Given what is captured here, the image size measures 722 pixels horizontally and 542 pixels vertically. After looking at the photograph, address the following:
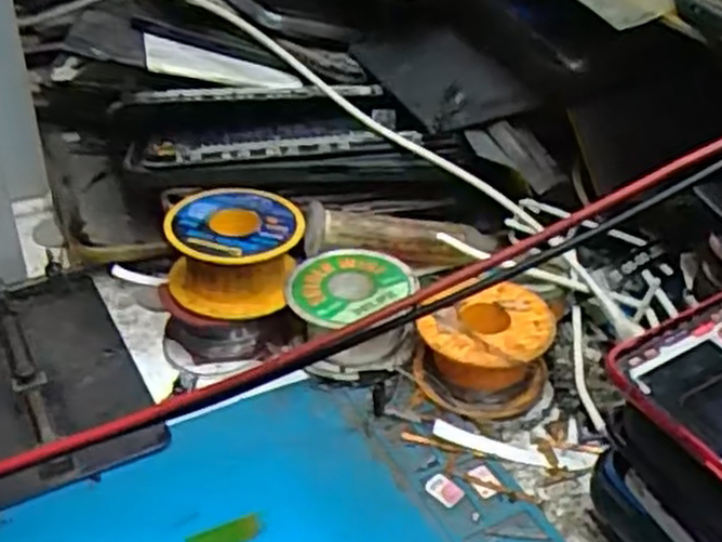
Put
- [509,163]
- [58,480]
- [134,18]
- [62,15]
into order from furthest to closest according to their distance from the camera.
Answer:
[62,15], [134,18], [509,163], [58,480]

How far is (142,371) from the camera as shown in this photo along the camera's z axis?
14.09 inches

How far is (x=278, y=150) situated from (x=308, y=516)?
0.173 meters

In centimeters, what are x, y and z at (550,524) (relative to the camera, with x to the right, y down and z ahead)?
(6.5, 8.7, 29.5)

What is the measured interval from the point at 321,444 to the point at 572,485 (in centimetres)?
9.3

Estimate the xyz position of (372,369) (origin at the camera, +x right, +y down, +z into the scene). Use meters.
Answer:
(0.005, 0.041, 0.355)

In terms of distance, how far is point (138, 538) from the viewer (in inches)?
11.36

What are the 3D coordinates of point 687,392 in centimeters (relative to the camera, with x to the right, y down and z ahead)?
(9.2, 3.4, 24.1)

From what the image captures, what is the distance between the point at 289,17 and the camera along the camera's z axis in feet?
1.443

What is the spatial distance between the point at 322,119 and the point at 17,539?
22.7cm

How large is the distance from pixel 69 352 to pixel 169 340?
4.0 cm

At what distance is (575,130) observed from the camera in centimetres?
42.8

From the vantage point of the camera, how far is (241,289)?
349mm

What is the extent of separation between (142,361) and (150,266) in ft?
0.194

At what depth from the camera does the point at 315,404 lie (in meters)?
0.340

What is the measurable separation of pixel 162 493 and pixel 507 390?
0.134 m

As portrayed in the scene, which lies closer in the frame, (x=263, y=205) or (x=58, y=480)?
(x=58, y=480)

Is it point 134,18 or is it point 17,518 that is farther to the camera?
point 134,18

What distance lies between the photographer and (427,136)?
0.396 metres

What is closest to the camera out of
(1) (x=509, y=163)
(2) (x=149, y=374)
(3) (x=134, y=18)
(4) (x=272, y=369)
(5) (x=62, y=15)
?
(4) (x=272, y=369)

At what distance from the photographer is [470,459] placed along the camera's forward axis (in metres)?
0.316

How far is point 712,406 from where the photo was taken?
0.234 meters

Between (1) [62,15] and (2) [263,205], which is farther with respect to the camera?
(1) [62,15]
